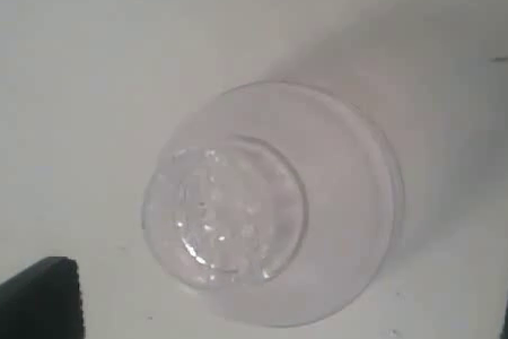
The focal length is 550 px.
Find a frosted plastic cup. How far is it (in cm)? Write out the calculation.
Pixel: (273, 206)
Endpoints: (181, 126), (370, 278)
Span in pixels = sqrt((370 - 181)^2 + (278 - 126)^2) = 243 px
Real span: about 9.8 cm
Distance from the camera = focal length * real span / span in pixels = 550 * 9.8 / 243 = 22.2 cm
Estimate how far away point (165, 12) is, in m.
0.24
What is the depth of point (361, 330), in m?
0.21
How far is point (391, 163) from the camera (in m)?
0.21
